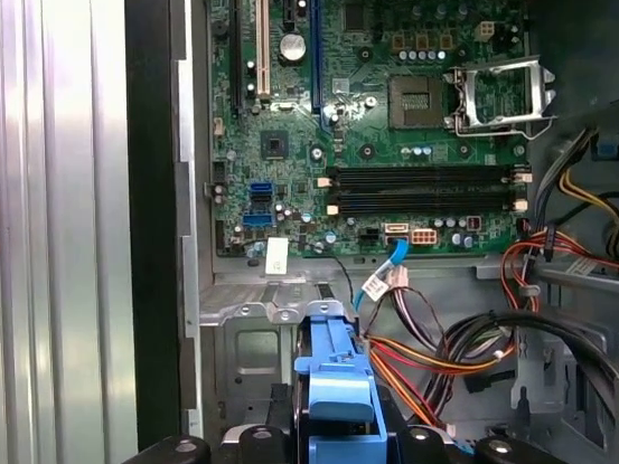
**Question:** Distance of point 71,149 from camera < 71 centimeters?
[a] No
[b] Yes
**Answer:** [b] Yes

**Question:** How far into the scene is point 547,234, counting from the camera?
[a] 48 centimeters
[b] 73 centimeters
[c] 112 centimeters
[d] 31 centimeters
**Answer:** [d] 31 centimeters

**Question:** From this vantage point, how far off is point 605,176?
[a] 77 centimeters
[b] 360 centimeters
[c] 166 centimeters
[d] 35 centimeters
**Answer:** [d] 35 centimeters

**Question:** Order point 139,119 and point 279,62 by distance to the camera: which is closest?
[a] point 139,119
[b] point 279,62
**Answer:** [a] point 139,119

**Question:** Distance of point 73,47 from the lens?
[a] 35 centimeters
[b] 73 centimeters
[c] 105 centimeters
[d] 51 centimeters
**Answer:** [a] 35 centimeters

**Question:** Estimate how far from the lens point 406,187 is.
[a] 58 centimeters
[b] 12 centimeters
[c] 20 centimeters
[d] 34 centimeters
**Answer:** [d] 34 centimeters

